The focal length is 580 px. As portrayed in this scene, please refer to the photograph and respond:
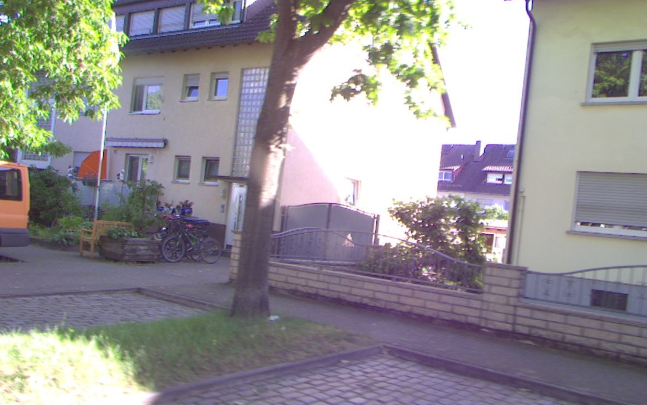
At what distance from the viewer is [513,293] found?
8.30 meters

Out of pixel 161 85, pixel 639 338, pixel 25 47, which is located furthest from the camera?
pixel 161 85

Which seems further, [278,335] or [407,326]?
[407,326]

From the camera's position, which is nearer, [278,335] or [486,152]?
[278,335]

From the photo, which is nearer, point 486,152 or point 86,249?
point 86,249

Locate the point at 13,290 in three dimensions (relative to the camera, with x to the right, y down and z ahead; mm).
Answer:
(-4612, 1307, 9464)

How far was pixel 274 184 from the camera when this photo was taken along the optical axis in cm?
736

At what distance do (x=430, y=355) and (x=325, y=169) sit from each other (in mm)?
13500

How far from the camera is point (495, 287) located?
8.48m

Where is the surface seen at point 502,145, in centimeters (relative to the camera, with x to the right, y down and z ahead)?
(1898, -586, 6073)

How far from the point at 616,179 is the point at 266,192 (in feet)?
28.2

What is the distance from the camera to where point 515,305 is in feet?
27.1

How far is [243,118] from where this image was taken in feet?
65.5

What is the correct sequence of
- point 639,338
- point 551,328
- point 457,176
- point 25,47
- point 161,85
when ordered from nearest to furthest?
point 639,338 → point 551,328 → point 25,47 → point 161,85 → point 457,176

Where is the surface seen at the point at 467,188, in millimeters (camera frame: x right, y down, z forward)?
(14313, -1366, 56923)

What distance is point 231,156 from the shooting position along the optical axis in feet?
65.4

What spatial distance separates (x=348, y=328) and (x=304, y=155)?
1138 centimetres

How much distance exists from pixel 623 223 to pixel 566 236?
49.5 inches

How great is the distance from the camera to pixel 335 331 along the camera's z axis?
294 inches

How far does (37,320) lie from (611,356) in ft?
24.2

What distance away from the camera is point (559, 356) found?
7.48m

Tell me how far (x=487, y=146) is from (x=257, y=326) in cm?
5834

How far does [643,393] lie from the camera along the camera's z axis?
581 cm
